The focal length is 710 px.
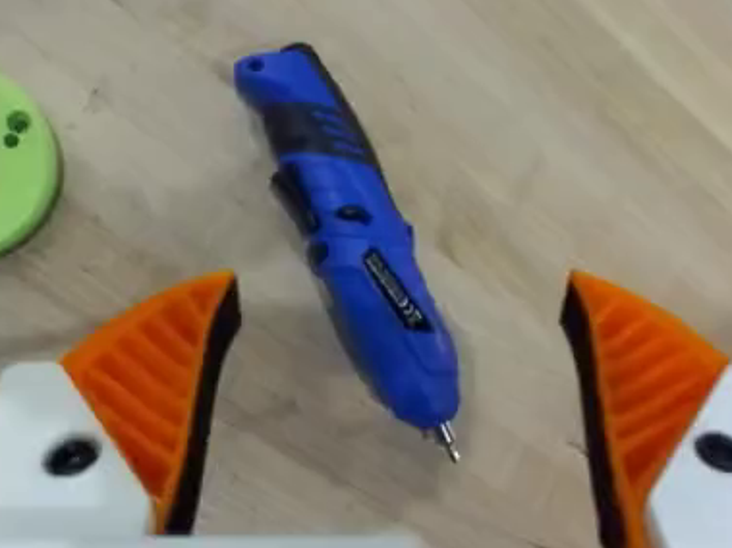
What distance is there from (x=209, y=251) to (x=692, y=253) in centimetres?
24.3

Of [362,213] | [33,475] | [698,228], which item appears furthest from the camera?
[698,228]

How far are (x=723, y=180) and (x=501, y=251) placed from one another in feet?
0.40

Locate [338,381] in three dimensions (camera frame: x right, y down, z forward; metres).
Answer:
(-0.013, 0.051, 0.337)

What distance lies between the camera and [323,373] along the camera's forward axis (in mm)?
332

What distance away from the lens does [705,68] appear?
31.7 centimetres

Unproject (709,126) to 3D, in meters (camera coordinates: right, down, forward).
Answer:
(0.163, -0.070, 0.331)

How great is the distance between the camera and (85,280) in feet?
0.93

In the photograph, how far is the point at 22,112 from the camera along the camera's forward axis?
23.3 cm

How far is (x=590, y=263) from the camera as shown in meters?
0.35

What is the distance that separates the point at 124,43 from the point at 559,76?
17.5cm

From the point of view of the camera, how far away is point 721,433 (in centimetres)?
11.9

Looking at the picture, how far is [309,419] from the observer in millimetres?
341

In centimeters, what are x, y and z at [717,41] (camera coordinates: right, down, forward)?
(15.8, -10.5, 31.3)

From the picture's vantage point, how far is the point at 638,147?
326mm

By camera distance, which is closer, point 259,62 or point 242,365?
point 259,62

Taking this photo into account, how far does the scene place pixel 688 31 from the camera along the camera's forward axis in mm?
307

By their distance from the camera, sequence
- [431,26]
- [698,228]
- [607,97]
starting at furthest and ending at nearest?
[698,228], [607,97], [431,26]

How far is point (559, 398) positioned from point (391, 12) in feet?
0.72

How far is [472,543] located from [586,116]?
0.817ft

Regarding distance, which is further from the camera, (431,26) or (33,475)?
(431,26)

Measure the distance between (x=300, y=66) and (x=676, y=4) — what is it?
17.1 cm

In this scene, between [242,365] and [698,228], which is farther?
[698,228]
